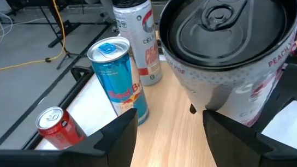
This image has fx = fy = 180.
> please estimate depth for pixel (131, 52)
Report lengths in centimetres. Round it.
21 cm
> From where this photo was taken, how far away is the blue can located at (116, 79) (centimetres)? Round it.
21 cm
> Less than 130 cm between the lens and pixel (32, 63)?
no
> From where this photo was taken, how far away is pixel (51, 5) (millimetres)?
2167 mm
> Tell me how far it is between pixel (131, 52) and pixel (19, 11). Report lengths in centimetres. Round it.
518 cm
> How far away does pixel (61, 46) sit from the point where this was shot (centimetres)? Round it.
268 cm
